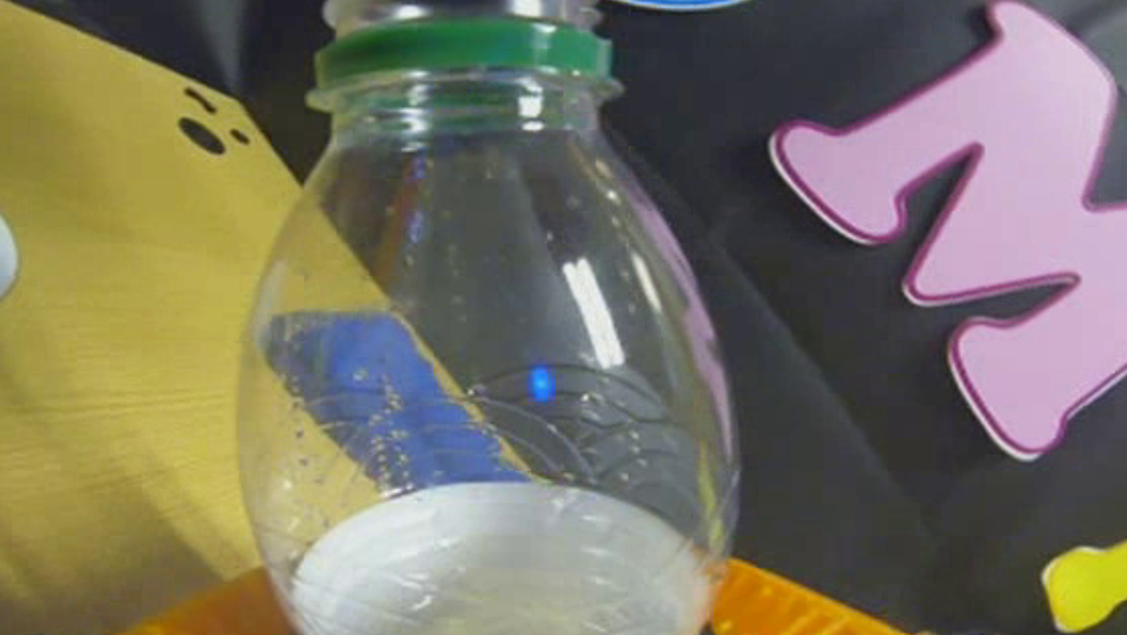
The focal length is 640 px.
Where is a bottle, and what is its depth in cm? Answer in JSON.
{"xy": [485, 410], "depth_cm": 6.9}
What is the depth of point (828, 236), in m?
0.428
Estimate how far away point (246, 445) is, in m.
0.077
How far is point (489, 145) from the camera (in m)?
0.073
